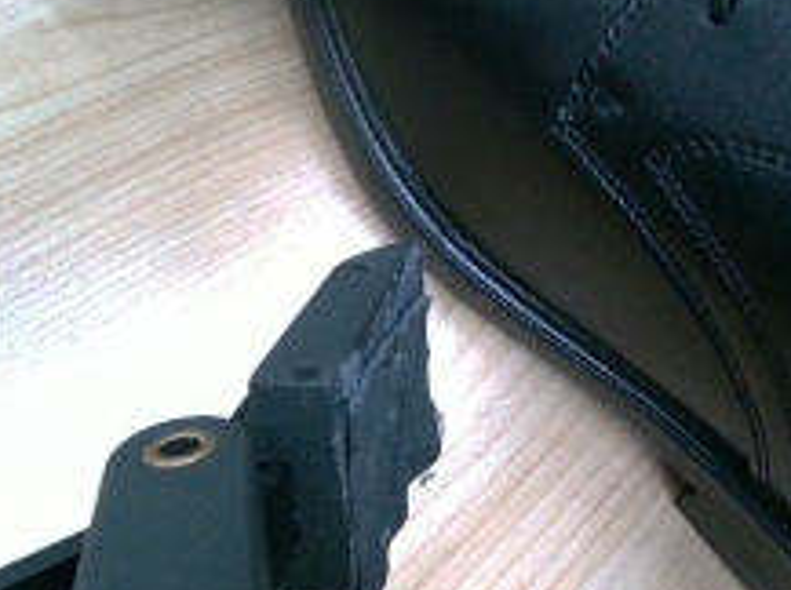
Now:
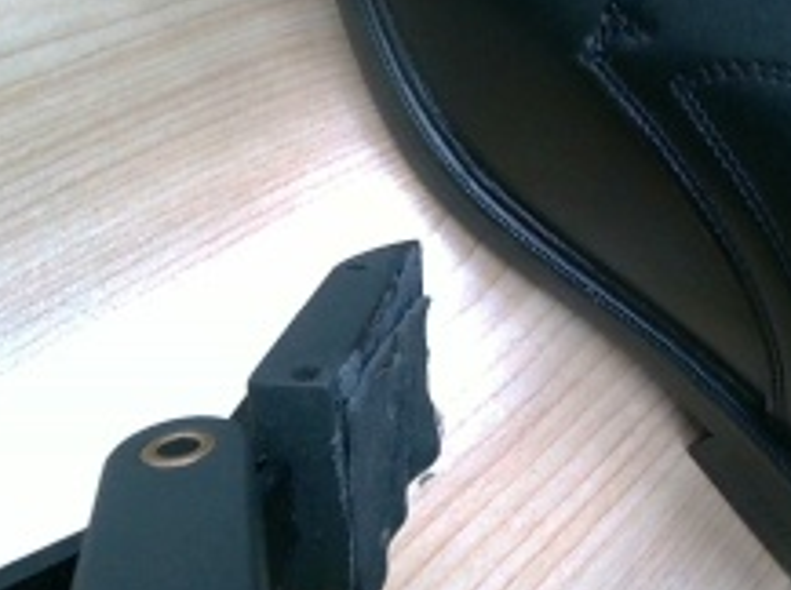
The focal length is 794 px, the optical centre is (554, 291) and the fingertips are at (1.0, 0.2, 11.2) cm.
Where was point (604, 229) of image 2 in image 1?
[582, 294]
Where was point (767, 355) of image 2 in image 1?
[749, 426]
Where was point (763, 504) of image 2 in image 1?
[750, 558]
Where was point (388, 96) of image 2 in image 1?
[358, 152]
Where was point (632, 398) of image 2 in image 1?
[616, 452]
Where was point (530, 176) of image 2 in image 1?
[506, 238]
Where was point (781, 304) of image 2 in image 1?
[763, 381]
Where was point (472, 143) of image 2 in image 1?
[445, 205]
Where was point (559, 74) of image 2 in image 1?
[532, 143]
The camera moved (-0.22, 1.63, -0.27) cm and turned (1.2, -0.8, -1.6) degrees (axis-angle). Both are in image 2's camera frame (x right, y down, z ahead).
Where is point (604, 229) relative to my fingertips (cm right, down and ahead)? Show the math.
Same point in image 1: (582, 294)
Lens distortion: small
Without the rotation = (582, 294) rotated by (-1.2, 0.8, 1.6) degrees = (593, 312)
Disparity in y = 312 − 229 = 83 px
Pixels from centre = 312 − 291 = 21 px
Depth = (focal length × move down − pixels from centre × move ahead) / disparity = (794 × 1.63 − 21 × (-0.27)) / 83 = (1294.22 − (-5.67)) / 83 = 1299.89 / 83 = 15.7 cm
Right of the camera = (x − centre x) × depth / focal length = (604 − 554) × 15.7 / 794 = 1.0 cm
Down from the camera = (y − centre y) × depth / focal length = (229 − 291) × 15.7 / 794 = -1.2 cm
From the fingertips = (right, down, depth) − fingertips = (1.0, -1.2, 15.7) − (1.0, 0.2, 11.2) = (0.0, -1.4, 4.5) cm
Between the fingers? no
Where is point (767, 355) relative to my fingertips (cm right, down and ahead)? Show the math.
Same point in image 1: (749, 426)
Lens distortion: small
Without the rotation = (749, 426) rotated by (-1.2, 0.8, 1.6) degrees = (757, 449)
Disparity in y = 449 − 355 = 94 px
Pixels from centre = 449 − 291 = 158 px
Depth = (focal length × move down − pixels from centre × move ahead) / disparity = (794 × 1.63 − 158 × (-0.27)) / 94 = (1294.22 − (-42.66)) / 94 = 1336.88 / 94 = 14.2 cm
Right of the camera = (x − centre x) × depth / focal length = (767 − 554) × 14.2 / 794 = 3.8 cm
Down from the camera = (y − centre y) × depth / focal length = (355 − 291) × 14.2 / 794 = 1.1 cm
From the fingertips = (right, down, depth) − fingertips = (3.8, 1.1, 14.2) − (1.0, 0.2, 11.2) = (2.8, 0.9, 3.0) cm
Between the fingers? no
